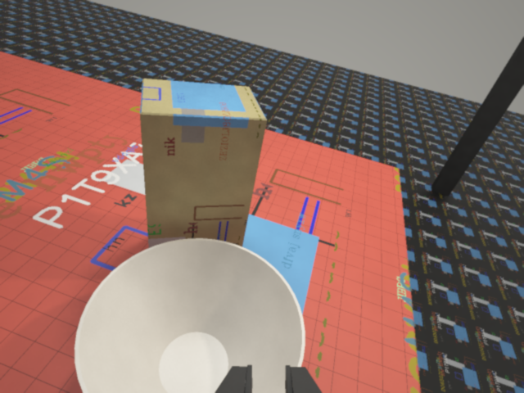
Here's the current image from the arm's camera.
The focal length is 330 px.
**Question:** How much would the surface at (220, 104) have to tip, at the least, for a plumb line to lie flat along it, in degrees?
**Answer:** 90°.

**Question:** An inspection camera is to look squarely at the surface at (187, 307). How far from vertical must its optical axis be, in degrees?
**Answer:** 56°.

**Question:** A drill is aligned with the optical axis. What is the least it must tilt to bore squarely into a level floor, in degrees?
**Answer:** 52°.

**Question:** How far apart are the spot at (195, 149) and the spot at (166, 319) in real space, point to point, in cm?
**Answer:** 11.6 centimeters.

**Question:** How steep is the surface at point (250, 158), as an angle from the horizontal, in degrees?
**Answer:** 90°.

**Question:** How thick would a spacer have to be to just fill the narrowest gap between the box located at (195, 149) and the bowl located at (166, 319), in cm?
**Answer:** 1.2 centimeters.

